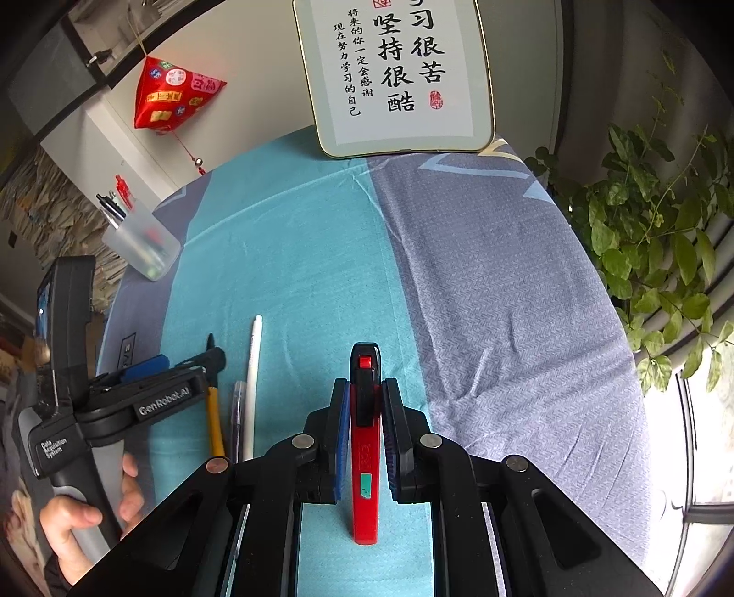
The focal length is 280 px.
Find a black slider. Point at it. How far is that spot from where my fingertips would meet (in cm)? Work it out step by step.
Where the fingertips would meet: pixel (367, 391), depth ≈ 12.9 cm
Black slider: pixel (366, 398), depth ≈ 11.2 cm
Forward = object depth - fingertip depth = 11.2 - 12.9 = -1.7 cm
Right of the fingertips ≈ 0.0 cm
Down from the fingertips ≈ -0.2 cm
Distance = √(forward² + right² + down²) = √((-1.7)² + 0.0² + (-0.2)²) = 1.7 cm
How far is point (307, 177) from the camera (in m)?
0.29
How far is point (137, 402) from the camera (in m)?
0.10
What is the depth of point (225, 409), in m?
0.19
